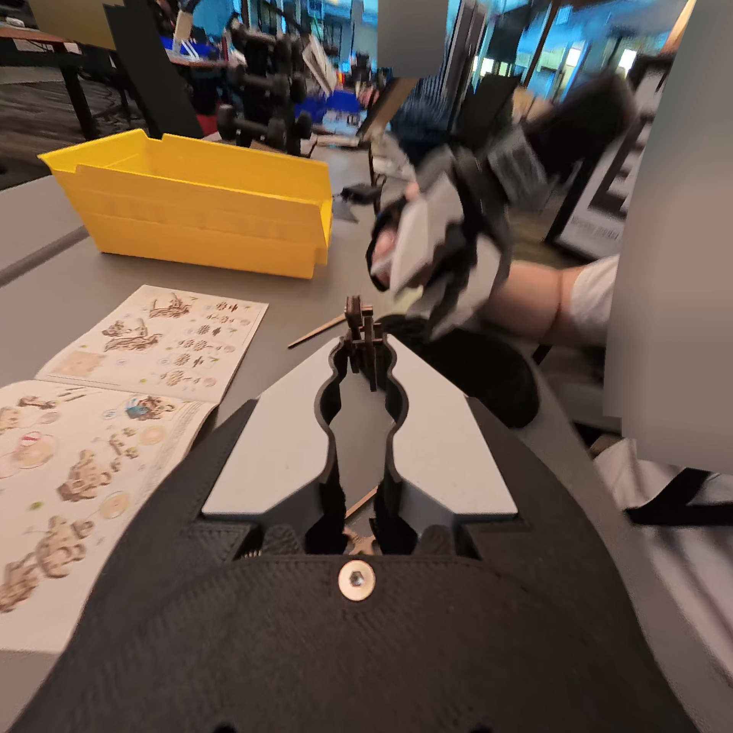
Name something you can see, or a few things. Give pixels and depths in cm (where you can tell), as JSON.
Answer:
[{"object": "wooden sub-assembly", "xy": [360, 333]}, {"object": "grey table", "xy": [47, 222], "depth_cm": 42.0}]

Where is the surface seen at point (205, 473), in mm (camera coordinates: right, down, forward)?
(-38, 25, 72)

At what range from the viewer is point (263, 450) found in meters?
0.078

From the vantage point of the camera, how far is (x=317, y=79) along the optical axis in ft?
5.088

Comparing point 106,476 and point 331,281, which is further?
point 331,281

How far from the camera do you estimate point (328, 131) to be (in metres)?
1.451

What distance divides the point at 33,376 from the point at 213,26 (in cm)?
705.3

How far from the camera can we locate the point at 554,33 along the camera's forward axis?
4462 millimetres

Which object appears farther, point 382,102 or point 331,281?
point 382,102

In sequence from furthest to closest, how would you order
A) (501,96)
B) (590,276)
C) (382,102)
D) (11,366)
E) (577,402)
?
(501,96) → (382,102) → (577,402) → (590,276) → (11,366)

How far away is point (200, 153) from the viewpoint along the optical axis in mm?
477

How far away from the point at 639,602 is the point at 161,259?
1.846ft

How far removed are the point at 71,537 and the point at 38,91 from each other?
22.166 feet

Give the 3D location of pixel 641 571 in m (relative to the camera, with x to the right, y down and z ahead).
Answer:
(0.189, 0.141, 0.212)

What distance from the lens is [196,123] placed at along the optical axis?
3.759 feet

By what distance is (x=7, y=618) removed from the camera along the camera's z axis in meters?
0.146

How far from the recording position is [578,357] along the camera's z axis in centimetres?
168.1

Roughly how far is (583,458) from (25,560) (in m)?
0.389
